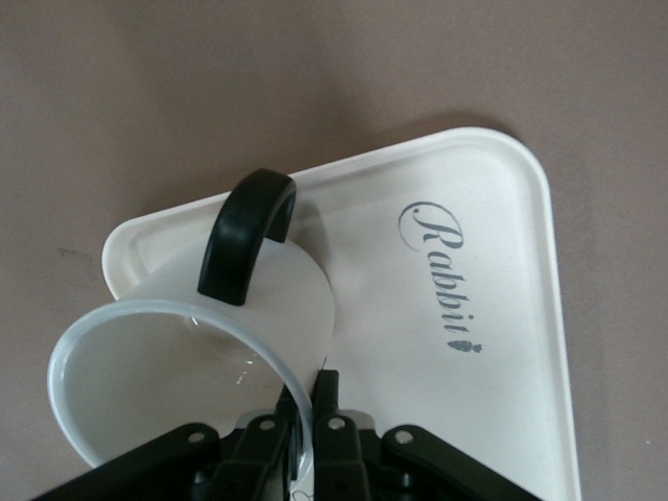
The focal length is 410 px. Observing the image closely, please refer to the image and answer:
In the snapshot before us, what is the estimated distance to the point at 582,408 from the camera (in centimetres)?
22.0

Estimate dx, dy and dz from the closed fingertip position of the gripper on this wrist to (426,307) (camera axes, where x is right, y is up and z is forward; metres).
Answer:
(0.056, 0.036, 0.041)

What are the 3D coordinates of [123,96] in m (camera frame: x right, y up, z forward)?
(-0.100, 0.074, 0.188)

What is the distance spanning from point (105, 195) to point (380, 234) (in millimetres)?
145

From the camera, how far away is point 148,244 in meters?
0.213

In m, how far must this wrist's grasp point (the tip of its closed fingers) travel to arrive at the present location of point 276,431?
0.051

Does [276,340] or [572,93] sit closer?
[276,340]

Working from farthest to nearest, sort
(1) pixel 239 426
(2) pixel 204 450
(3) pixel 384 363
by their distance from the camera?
(3) pixel 384 363, (1) pixel 239 426, (2) pixel 204 450

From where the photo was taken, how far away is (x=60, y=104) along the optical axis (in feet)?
0.639

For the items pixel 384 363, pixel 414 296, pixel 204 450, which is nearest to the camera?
pixel 204 450

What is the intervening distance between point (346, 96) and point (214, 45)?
0.061 metres

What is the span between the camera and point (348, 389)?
23.7 centimetres

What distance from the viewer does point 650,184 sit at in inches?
6.59

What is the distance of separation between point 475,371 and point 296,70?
0.174m

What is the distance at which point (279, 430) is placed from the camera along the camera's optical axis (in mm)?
116

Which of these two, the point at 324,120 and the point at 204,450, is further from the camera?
the point at 324,120

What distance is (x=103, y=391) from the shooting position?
15.7cm

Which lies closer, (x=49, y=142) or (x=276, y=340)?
(x=276, y=340)

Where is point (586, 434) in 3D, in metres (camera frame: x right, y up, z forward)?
(0.141, -0.102, 0.226)

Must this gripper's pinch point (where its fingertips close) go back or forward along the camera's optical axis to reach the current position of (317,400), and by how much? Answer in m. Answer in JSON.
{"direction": "back", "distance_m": 0.028}

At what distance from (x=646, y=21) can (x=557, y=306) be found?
11.8cm

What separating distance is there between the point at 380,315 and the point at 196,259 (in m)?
0.102

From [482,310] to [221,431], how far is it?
0.447ft

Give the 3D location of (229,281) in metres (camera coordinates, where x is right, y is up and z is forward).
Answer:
(-0.034, -0.008, 0.128)

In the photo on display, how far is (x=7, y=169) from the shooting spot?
0.215 m

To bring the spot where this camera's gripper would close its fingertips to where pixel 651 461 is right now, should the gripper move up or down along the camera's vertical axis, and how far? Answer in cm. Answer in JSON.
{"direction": "down", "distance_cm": 5.5}

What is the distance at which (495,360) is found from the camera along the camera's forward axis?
0.212 m
